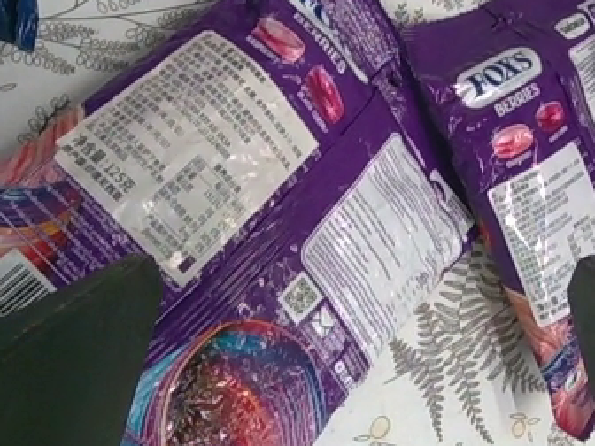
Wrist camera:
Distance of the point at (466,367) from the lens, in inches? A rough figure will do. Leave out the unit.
11

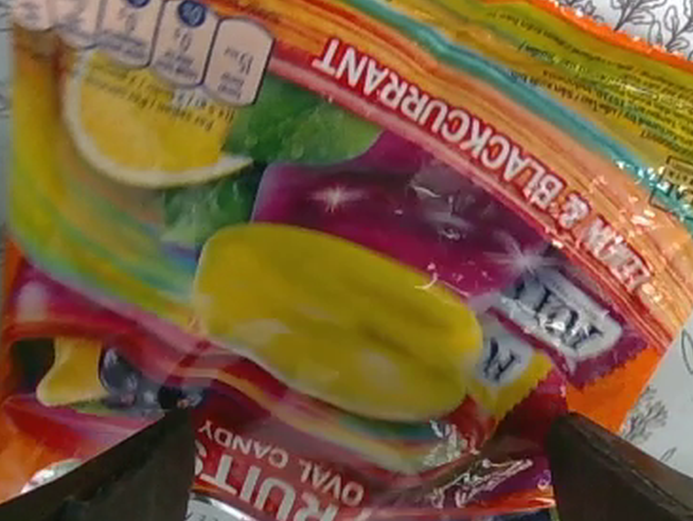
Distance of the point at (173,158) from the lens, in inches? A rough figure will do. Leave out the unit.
5

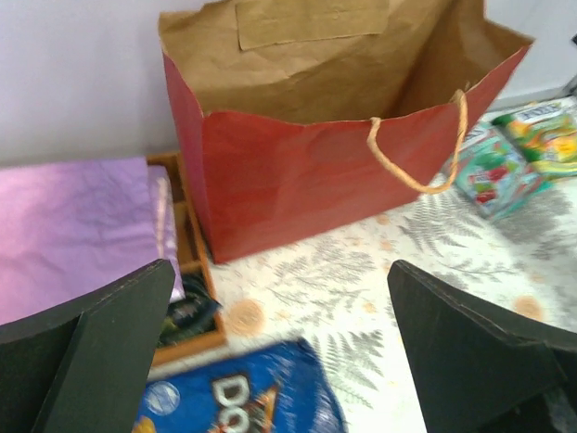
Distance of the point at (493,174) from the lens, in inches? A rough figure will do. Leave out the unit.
22

